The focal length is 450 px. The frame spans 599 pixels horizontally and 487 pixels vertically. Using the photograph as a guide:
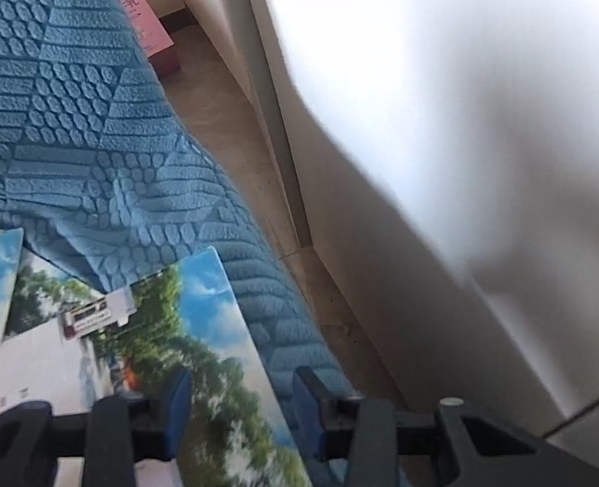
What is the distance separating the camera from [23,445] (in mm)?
61

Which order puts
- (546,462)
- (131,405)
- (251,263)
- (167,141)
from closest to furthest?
(546,462) → (131,405) → (251,263) → (167,141)

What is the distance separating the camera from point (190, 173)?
232mm

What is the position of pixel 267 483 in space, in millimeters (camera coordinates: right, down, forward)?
(-8, 75, 125)

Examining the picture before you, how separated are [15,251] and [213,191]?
117mm

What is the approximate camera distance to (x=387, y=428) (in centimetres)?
8.3

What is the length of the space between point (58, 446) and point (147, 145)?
0.654 ft

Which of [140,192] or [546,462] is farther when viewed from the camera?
[140,192]

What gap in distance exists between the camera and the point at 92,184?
0.23 meters

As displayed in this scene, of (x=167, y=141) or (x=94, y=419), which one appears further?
(x=167, y=141)

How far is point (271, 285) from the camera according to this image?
7.21 inches

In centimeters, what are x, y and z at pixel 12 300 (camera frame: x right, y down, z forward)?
(-14.8, 2.8, 19.5)

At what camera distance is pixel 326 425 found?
9.2 centimetres

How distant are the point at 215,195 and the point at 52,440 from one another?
160 millimetres

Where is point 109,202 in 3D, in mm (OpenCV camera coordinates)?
(-104, -24, 228)

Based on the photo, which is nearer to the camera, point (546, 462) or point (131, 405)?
point (546, 462)

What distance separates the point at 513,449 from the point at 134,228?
0.20 meters

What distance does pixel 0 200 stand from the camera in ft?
0.75

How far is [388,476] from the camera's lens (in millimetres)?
65

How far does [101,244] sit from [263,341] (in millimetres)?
104

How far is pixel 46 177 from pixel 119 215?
2.45 inches

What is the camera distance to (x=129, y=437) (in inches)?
2.87

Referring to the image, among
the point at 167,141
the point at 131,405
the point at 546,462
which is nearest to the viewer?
the point at 546,462
